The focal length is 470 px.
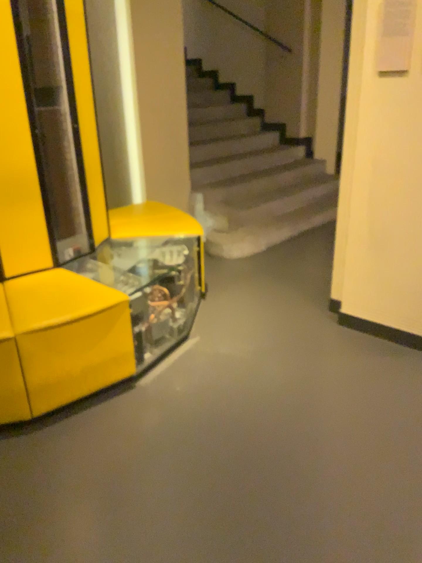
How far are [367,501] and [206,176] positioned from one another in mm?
3665

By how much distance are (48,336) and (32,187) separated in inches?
31.4

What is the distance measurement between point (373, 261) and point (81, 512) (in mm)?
1881

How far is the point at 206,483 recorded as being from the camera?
1771mm

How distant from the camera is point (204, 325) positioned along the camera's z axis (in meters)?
2.92

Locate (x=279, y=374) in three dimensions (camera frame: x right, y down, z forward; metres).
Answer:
(0.35, 0.50, 2.42)

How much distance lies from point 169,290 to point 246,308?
1.97ft

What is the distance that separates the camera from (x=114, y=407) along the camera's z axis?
87.3 inches

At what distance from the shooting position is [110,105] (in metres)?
3.76

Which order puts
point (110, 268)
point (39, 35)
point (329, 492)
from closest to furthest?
point (329, 492)
point (39, 35)
point (110, 268)

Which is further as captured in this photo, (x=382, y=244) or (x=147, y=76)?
(x=147, y=76)

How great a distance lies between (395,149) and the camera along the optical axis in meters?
2.32

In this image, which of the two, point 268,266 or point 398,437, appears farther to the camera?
point 268,266

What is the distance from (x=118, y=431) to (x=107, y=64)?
2817 millimetres

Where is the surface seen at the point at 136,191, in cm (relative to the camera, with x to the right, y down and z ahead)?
(-62, -71, 400)

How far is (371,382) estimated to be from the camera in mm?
2322

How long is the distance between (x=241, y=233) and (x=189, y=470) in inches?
104

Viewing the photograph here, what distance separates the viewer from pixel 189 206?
4152 mm

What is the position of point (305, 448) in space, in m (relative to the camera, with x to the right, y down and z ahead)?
(0.39, 0.70, 1.92)

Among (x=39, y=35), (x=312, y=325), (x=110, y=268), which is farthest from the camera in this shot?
(x=312, y=325)

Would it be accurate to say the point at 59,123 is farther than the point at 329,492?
Yes

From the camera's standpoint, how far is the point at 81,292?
7.20 feet

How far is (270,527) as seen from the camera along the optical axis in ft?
5.21
